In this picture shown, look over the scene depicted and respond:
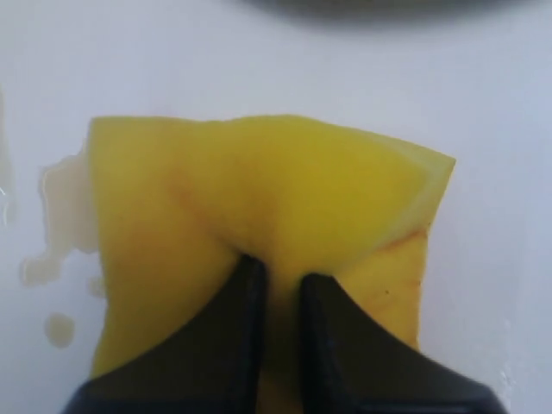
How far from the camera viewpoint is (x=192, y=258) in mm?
137

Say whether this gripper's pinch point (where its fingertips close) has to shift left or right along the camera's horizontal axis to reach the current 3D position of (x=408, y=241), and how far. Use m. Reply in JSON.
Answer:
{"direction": "right", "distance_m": 0.044}

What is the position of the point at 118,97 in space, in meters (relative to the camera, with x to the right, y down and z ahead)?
(-0.068, -0.040, 0.186)

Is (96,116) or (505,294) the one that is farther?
(96,116)

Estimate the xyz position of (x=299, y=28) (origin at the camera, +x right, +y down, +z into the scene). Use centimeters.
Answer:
(1.0, -6.2, 16.5)

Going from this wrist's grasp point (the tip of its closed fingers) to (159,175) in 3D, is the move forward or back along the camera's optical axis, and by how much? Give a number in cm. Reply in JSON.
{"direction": "forward", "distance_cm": 2.5}

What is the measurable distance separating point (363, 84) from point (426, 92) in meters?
0.02

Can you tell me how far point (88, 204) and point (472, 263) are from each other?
0.16m

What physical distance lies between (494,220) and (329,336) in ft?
0.33

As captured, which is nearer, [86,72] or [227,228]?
[227,228]

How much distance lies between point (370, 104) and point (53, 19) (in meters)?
0.15

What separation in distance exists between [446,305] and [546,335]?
0.03 meters

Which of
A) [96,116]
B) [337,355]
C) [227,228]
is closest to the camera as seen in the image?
[337,355]

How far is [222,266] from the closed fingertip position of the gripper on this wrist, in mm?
25

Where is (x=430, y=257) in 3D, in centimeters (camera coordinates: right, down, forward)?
(5.6, 2.4, 15.3)

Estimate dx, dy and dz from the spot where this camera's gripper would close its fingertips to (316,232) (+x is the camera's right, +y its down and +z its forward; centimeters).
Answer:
(1.1, -2.1, 0.5)

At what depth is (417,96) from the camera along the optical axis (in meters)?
0.15

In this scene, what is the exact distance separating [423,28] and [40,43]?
0.17m

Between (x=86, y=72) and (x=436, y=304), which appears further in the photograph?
(x=86, y=72)

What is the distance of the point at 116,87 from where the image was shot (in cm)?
18.6

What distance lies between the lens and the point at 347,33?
16.0 cm

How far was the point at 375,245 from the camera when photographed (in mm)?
136

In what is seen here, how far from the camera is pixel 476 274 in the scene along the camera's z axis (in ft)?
0.49

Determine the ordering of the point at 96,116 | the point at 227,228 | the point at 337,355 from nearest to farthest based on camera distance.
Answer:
1. the point at 337,355
2. the point at 227,228
3. the point at 96,116

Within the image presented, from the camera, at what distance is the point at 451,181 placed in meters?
0.15

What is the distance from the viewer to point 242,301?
8.8 centimetres

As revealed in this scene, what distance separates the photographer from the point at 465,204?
0.492 feet
